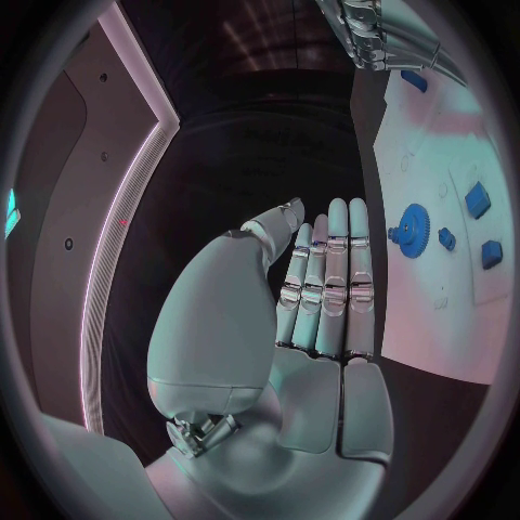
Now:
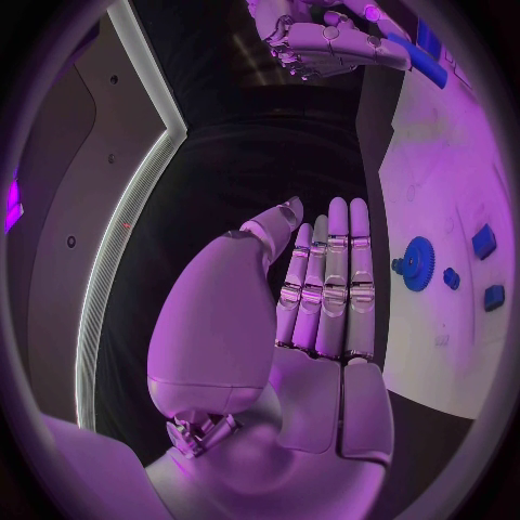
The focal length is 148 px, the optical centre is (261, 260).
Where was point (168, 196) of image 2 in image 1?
[163, 189]
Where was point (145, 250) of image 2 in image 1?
[143, 245]
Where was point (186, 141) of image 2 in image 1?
[179, 132]
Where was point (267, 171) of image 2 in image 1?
[261, 156]
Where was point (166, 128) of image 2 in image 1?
[158, 121]
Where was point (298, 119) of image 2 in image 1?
[292, 103]
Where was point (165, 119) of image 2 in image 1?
[156, 112]
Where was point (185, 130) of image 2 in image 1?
[178, 121]
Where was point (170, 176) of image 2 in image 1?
[165, 168]
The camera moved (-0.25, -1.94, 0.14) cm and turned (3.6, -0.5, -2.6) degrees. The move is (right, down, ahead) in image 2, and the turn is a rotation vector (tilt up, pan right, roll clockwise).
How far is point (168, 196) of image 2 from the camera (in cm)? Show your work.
Same point in image 1: (163, 189)
Lens distortion: too large to triangulate
Depth ~ 109.8 cm
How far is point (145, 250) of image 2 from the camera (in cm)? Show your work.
Same point in image 1: (143, 245)
Lens distortion: too large to triangulate
Depth ~ 98.9 cm
